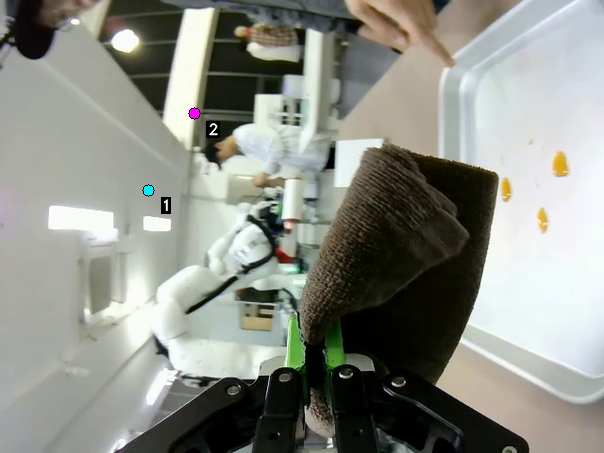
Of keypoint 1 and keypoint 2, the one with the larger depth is keypoint 2.
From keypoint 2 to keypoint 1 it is 214.5 centimeters.
